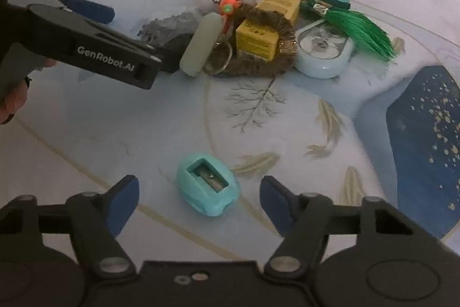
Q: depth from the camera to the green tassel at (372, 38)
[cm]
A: 22.6 cm
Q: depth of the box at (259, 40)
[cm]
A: 20.7 cm
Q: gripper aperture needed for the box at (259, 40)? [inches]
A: 0.9 in
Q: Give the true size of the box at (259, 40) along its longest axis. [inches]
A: 1.3 in
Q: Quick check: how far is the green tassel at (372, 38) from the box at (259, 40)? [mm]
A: 116 mm
